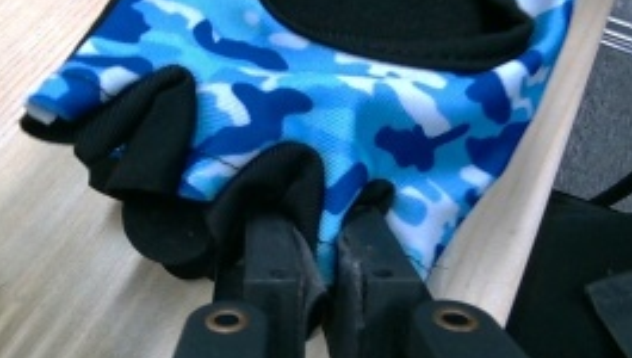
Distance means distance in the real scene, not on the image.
A straight line from the spot at pixel (485, 20) to the spot at pixel (294, 173) would be 4.8 centimetres long.
Measured point to point, the spot at pixel (84, 187) and the spot at pixel (568, 68) are 15.1 centimetres apart.
Of the spot at pixel (626, 72) and the spot at pixel (294, 173), the one sitting further away is the spot at pixel (626, 72).
The spot at pixel (84, 187) sits 13.3 centimetres from the camera.
When the spot at pixel (568, 68) and the spot at pixel (485, 20) are compared by camera distance, the farther is the spot at pixel (568, 68).
The straight-line distance between the spot at pixel (604, 328) and the spot at pixel (127, 282) is 19.2 centimetres.
The photo places the spot at pixel (127, 282) at a depth of 12.1 centimetres.
